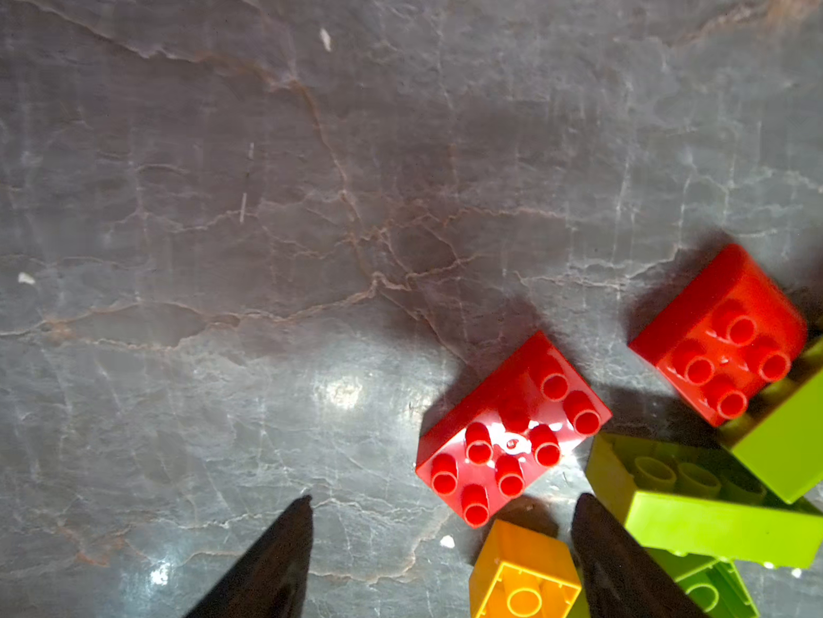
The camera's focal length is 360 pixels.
Q1. Looking at this image, would you say the lime oblong brick located at (736, 524) sits more than 5 cm from the gripper's fingertips in a direct line?
A1. yes

Q2. Would the gripper's fingertips pass the red oblong plastic brick located at (722, 342) on a forward move of 2 cm?
A2. no

Q3. To line the gripper up with the red oblong plastic brick located at (722, 342) along the image's horizontal axis, should it move left or right?
A3. right

Q4. As seen in the frame, should the red oblong plastic brick located at (722, 342) be carried up or down to reach the lime oblong brick located at (736, 524)?
A4. down

